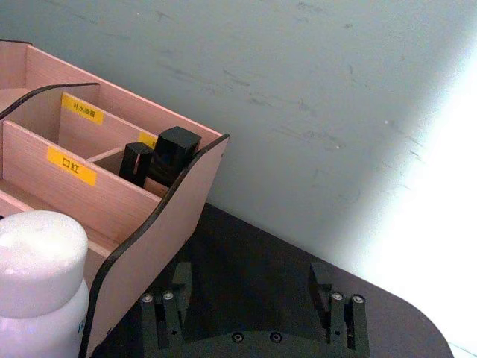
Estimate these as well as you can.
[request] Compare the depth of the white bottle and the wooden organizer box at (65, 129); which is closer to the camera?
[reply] the white bottle
